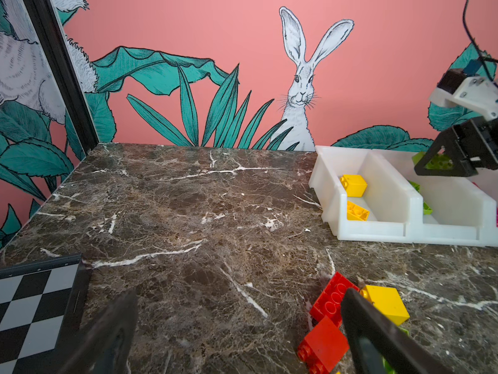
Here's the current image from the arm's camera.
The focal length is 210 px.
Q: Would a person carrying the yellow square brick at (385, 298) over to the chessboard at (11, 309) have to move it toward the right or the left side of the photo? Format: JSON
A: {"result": "left"}
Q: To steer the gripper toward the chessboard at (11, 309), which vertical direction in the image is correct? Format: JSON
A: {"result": "down"}
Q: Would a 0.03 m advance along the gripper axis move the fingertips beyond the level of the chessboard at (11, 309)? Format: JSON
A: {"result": false}
